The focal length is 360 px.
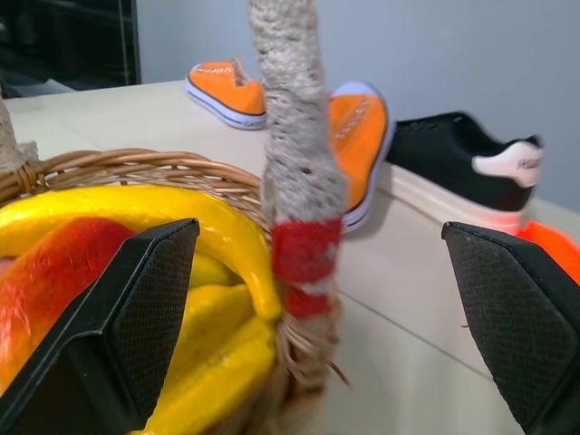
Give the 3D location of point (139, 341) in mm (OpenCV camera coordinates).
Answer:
(-27, 23, 65)

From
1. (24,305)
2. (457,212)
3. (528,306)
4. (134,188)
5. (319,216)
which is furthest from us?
(457,212)

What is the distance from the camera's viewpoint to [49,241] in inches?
5.83

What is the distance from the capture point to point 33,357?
0.175ft

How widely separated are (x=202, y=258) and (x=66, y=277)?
3.25 inches

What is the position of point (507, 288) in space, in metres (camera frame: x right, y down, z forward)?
(0.046, 0.015, 0.073)

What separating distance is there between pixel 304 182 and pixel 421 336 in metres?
0.211

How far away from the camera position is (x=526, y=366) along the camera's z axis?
0.066m

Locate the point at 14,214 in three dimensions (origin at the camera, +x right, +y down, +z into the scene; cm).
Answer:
(-13.7, -0.1, 18.0)

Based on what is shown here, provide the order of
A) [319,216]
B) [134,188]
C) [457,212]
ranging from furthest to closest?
[457,212], [134,188], [319,216]

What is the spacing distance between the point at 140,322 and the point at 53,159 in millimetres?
189

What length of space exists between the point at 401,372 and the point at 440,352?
38 mm

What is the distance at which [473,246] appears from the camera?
8.7 centimetres

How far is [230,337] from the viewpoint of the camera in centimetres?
16.6

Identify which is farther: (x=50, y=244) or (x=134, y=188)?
(x=134, y=188)

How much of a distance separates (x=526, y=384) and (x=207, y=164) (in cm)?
19.4

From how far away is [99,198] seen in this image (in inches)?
7.46

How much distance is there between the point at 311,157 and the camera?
89 millimetres

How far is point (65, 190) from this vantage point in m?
0.195

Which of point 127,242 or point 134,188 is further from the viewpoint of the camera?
point 134,188

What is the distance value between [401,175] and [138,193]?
12.08 inches

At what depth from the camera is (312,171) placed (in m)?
0.090
